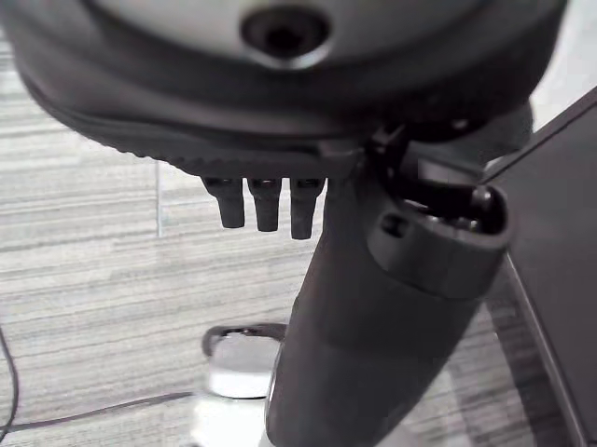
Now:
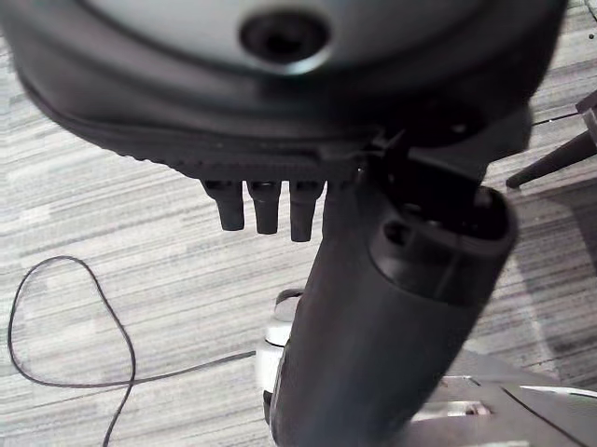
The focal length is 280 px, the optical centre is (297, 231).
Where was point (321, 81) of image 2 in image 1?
on the gripper
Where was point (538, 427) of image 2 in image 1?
out of view
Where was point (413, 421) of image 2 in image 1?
out of view
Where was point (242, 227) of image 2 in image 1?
on the gripper
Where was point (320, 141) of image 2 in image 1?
on the gripper
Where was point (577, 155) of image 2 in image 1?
out of view
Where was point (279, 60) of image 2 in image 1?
on the gripper
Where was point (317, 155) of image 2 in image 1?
on the gripper
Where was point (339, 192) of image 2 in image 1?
on the gripper
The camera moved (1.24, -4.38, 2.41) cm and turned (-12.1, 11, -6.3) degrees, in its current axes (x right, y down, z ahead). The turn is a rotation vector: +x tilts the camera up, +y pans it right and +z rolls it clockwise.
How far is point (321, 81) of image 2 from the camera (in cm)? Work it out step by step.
Same point in image 1: it moves with the camera, so can't triangulate
Estimated depth ≈ 4.7 cm
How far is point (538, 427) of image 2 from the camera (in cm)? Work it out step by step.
Same point in image 1: out of view, so can't triangulate
Estimated depth ≈ 58.9 cm
